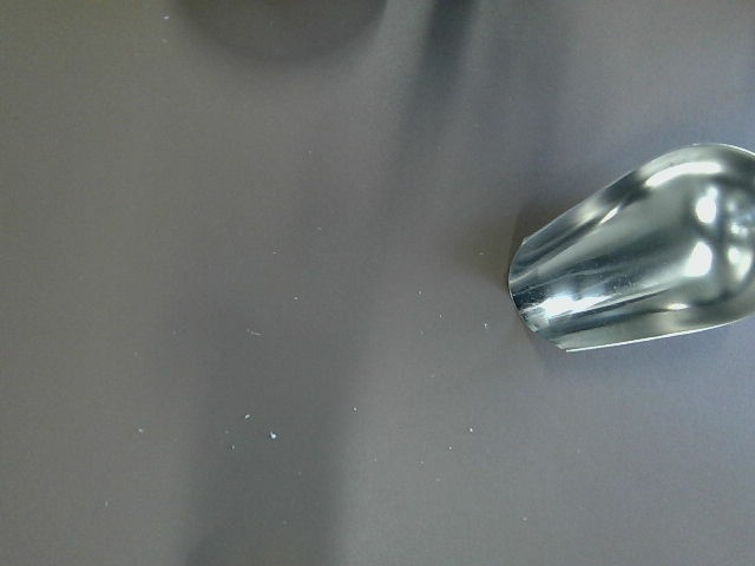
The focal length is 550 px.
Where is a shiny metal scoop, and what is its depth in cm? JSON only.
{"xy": [637, 283], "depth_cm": 30.7}
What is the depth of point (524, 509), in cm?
32.5
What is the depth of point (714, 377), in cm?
32.6
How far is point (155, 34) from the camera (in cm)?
33.2
